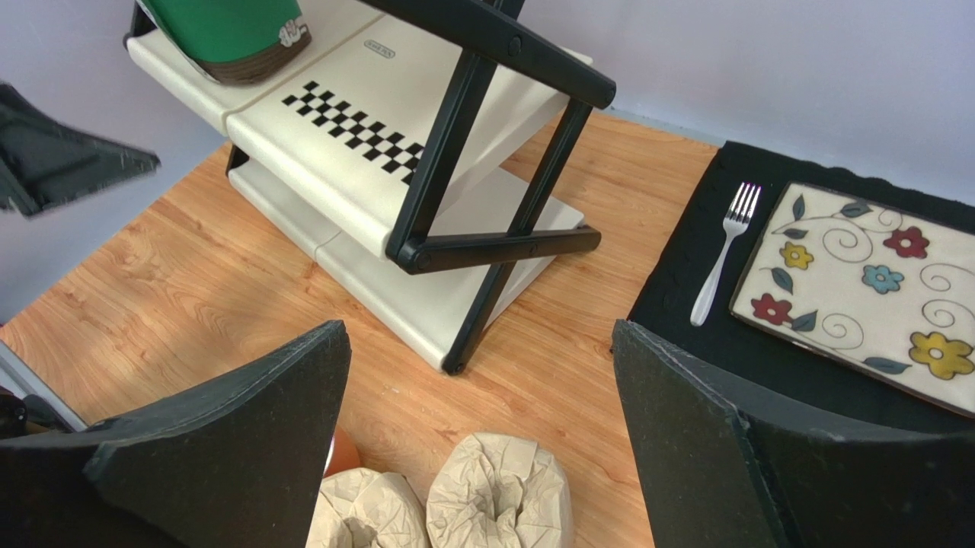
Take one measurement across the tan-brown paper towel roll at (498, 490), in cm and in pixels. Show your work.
Real span ≈ 9.8 cm
Edges: (429, 490), (568, 490)
Span in pixels = 568 − 429 = 139 px
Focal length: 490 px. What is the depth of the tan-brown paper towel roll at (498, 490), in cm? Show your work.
Distance from the camera = focal length × real span / span in pixels = 490 × 9.8 / 139 = 34.5 cm
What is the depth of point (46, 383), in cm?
58.4
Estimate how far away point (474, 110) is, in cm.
31.5
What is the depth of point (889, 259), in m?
0.510
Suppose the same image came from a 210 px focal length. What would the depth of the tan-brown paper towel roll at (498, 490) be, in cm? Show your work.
Distance from the camera = focal length × real span / span in pixels = 210 × 9.8 / 139 = 14.8 cm
